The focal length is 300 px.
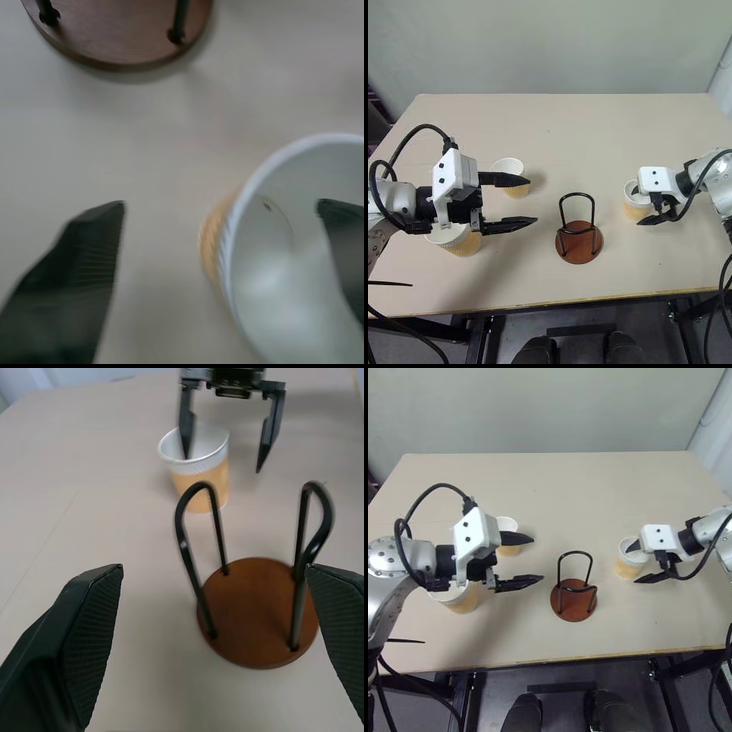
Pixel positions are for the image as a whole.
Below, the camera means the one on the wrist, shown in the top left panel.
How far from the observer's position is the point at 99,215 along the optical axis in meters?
0.082

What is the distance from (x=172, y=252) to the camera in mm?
146

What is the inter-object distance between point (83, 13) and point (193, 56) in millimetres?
61

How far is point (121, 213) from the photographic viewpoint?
9.6 centimetres

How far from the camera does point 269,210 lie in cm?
15.8

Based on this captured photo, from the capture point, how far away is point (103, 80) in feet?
0.532

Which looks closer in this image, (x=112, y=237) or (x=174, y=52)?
(x=112, y=237)

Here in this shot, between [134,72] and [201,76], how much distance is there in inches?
1.48

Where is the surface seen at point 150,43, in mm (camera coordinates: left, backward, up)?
(17, -162, 75)

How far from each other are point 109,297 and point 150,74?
0.125 metres

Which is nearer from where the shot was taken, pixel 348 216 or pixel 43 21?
pixel 348 216

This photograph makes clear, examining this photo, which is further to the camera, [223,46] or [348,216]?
[223,46]

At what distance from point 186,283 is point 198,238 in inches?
0.91

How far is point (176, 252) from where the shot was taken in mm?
147

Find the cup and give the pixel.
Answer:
[288, 289]

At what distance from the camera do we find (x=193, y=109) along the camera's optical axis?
0.168m

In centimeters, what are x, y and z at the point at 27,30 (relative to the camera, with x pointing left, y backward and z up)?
(8.0, -15.8, 7.9)

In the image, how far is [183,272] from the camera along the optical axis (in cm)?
14.4
